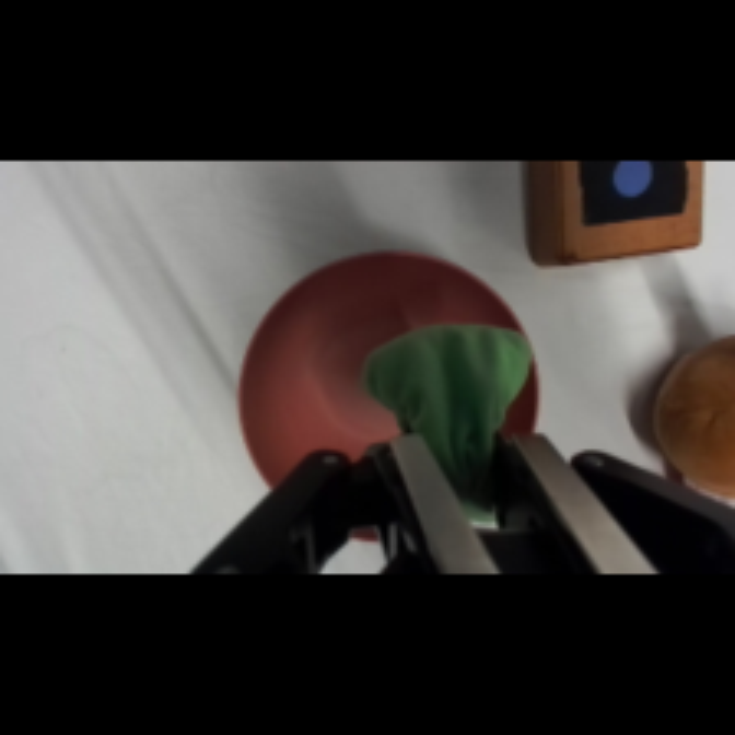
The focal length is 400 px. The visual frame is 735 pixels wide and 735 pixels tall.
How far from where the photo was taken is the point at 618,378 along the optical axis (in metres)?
0.285

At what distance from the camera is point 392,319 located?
10.69 inches

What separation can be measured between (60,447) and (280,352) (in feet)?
0.615

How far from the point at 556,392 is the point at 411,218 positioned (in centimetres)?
16.0

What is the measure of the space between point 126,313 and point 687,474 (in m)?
0.388

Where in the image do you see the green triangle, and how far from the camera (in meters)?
(451, 398), 0.129 meters

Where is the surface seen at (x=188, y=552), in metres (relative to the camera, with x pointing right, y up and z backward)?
(-0.141, -0.141, -0.310)

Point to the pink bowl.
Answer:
(303, 385)

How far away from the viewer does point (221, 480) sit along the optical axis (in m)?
0.298

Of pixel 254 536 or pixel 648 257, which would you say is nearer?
pixel 254 536

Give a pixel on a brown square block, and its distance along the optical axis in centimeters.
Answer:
(615, 211), 22.8 centimeters

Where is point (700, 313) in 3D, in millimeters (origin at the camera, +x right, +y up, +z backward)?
(231, 41, -276)

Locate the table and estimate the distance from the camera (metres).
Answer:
(132, 329), 0.274 metres

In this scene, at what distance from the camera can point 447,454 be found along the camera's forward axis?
0.124 metres

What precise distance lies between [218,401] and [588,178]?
0.274 metres

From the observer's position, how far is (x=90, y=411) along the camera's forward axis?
28.6cm

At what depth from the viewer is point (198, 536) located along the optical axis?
307 millimetres

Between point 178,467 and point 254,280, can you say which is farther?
point 178,467

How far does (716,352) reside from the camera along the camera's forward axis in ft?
0.810

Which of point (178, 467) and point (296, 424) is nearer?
point (296, 424)

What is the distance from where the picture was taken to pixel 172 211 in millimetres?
259
